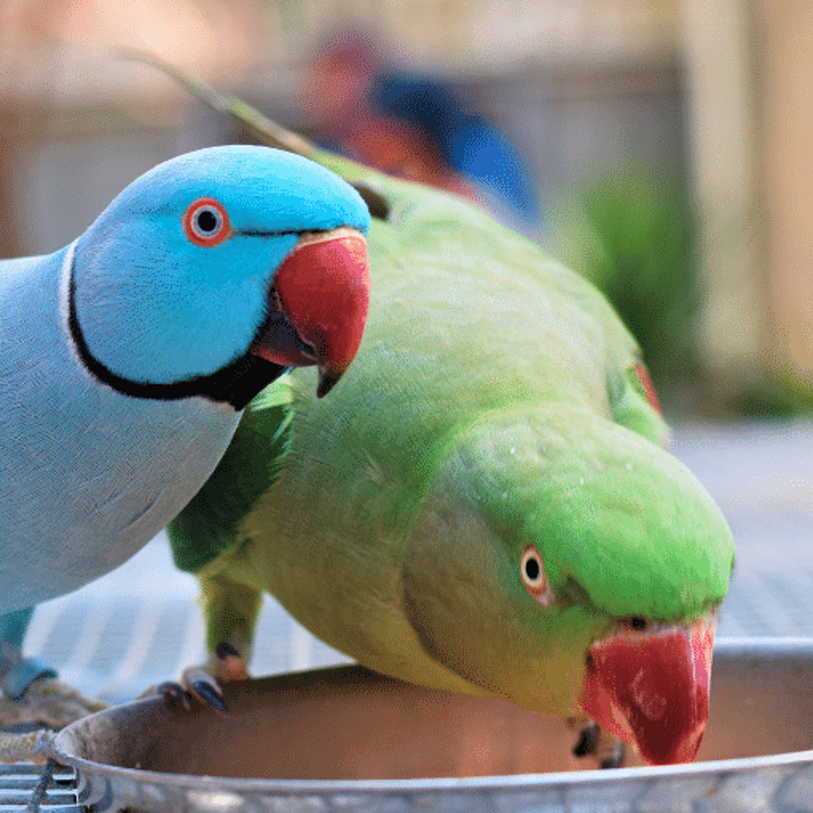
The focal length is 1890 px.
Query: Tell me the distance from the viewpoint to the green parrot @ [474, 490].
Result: Roughly 12.9 inches.
